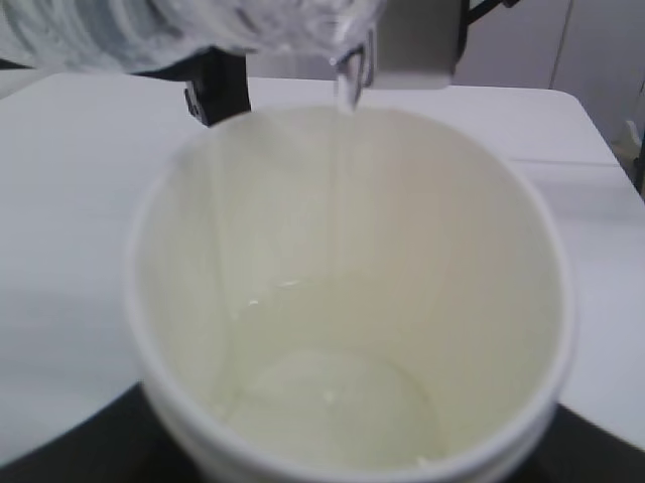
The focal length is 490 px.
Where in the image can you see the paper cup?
[348,301]

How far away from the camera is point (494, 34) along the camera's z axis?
1.37m

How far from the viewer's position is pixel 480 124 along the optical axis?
0.46 meters

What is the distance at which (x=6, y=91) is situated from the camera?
1.780 ft

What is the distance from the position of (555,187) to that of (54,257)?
1.098ft

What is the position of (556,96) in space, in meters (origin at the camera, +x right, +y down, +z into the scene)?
(0.239, -0.132, 0.510)

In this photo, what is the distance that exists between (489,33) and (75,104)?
1181 mm

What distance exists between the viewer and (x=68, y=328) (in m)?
0.25

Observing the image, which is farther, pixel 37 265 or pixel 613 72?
pixel 613 72

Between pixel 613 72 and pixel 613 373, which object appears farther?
pixel 613 72

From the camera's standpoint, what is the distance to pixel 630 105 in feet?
4.83

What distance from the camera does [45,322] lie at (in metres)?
0.25

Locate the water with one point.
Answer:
(346, 91)

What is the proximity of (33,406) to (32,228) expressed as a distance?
0.491 ft

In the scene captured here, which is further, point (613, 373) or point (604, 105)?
point (604, 105)

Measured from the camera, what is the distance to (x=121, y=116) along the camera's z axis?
0.49m

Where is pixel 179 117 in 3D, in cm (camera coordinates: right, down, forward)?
(-13.8, -10.5, 48.2)

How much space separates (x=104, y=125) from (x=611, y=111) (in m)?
1.50

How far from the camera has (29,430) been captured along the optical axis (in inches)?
7.95
